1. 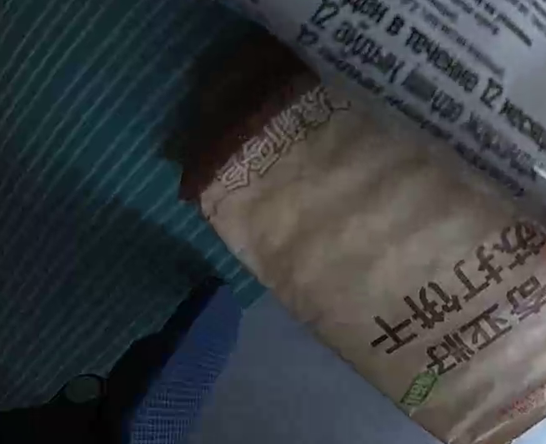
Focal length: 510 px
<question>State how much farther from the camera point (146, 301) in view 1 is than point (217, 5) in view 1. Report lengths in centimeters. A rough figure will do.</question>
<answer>3 centimeters</answer>
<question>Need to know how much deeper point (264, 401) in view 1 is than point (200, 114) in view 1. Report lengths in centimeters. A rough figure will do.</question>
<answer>3 centimeters</answer>
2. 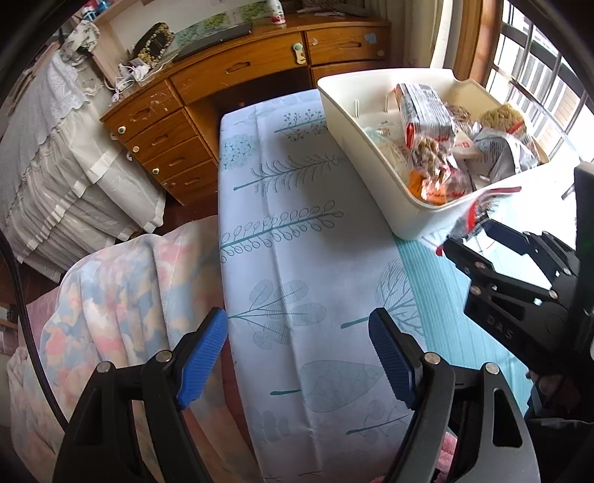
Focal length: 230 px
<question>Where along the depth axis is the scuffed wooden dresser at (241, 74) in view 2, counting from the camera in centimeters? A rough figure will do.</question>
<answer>60 centimeters</answer>
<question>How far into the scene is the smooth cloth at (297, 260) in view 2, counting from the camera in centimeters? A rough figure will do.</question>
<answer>25 centimeters</answer>
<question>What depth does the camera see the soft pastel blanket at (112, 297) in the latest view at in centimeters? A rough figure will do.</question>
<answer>40 centimeters</answer>
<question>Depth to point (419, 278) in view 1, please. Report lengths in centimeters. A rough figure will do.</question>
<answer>9 centimeters</answer>
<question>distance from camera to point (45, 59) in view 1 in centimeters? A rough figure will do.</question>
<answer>10 centimeters</answer>
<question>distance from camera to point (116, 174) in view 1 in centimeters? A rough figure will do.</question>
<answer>11 centimeters</answer>
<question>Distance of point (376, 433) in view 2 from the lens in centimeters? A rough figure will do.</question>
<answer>17 centimeters</answer>
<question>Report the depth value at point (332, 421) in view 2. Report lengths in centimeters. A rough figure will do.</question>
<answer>18 centimeters</answer>
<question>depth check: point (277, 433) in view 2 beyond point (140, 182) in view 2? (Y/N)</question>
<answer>N</answer>
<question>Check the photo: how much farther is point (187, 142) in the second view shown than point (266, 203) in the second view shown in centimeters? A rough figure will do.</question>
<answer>52 centimeters</answer>
